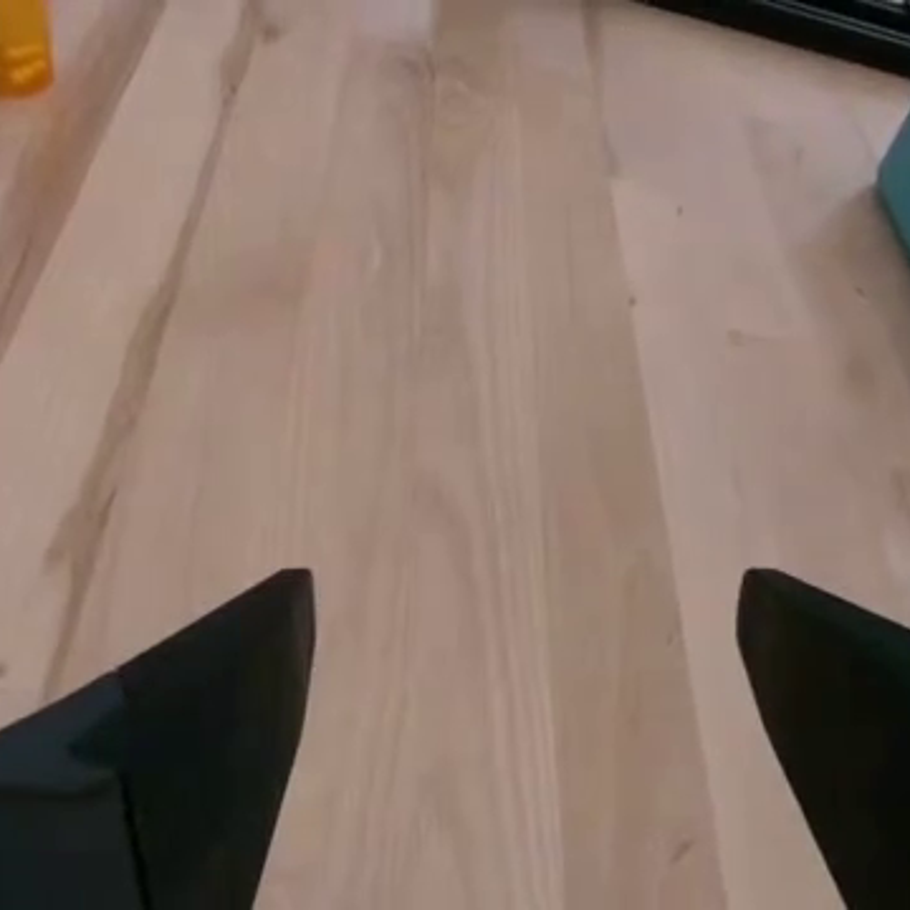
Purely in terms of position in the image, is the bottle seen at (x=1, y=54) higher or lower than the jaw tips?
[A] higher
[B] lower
[A] higher
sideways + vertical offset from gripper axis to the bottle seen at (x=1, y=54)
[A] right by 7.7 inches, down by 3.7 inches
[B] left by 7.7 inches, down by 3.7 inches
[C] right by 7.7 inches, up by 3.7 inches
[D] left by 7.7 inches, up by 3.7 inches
[D] left by 7.7 inches, up by 3.7 inches
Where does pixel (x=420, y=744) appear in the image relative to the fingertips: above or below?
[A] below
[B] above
[A] below
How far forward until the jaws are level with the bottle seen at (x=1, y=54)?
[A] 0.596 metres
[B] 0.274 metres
[B] 0.274 metres
